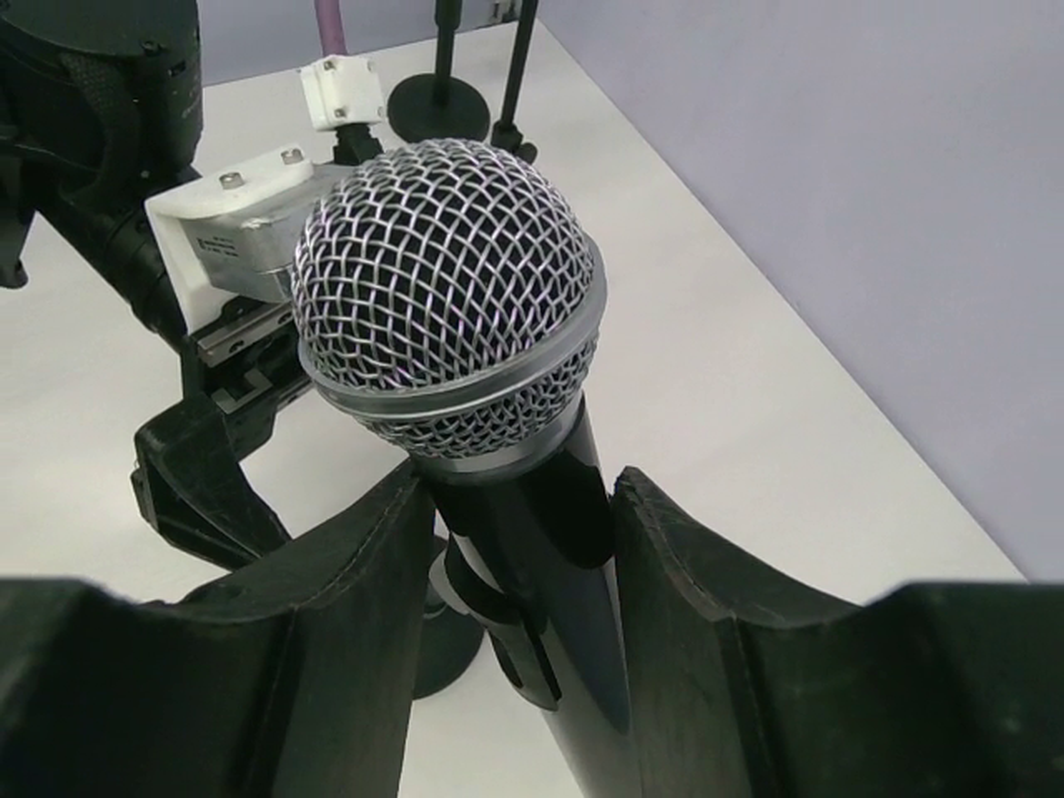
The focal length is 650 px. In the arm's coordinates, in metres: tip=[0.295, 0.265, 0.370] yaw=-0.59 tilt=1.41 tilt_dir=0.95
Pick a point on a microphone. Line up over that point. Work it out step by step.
Microphone: at (449, 275)
Where the gripper would land: (522, 476)
Gap right in the picture ≈ -0.023 m
Gap up in the picture ≈ 0.005 m
Picture right, in the arm's axes = (cos(yaw), sin(yaw)) = (cos(-0.59), sin(-0.59)) = (0.831, -0.556)
Picture up, in the arm's axes = (-sin(yaw), cos(yaw)) = (0.556, 0.831)
Move = gap right × picture right + gap up × picture up = -0.023 × (0.831, -0.556) + 0.005 × (0.556, 0.831) = (-0.016, 0.017) m
New position = tip + move = (0.295, 0.265) + (-0.016, 0.017) = (0.279, 0.282) m
Distance to move = √((-0.016)² + 0.017²) = 0.023 m
Lined up before moving (within 0.02 m)? 0.023 ≥ 0.02, so no
